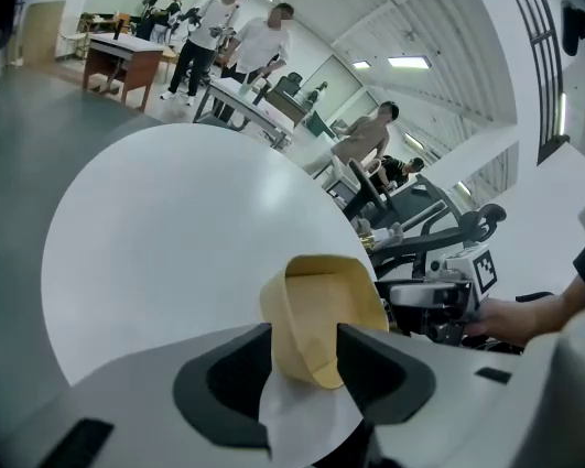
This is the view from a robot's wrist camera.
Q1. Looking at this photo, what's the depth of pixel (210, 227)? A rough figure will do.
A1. 17 centimeters

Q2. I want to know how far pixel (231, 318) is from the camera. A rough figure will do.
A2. 14 centimeters

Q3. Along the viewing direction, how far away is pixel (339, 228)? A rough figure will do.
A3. 37 centimeters

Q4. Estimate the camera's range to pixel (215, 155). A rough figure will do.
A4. 23 centimeters

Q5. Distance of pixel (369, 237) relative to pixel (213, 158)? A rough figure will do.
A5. 73 centimeters

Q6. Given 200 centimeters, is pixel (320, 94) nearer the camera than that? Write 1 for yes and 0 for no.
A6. 0

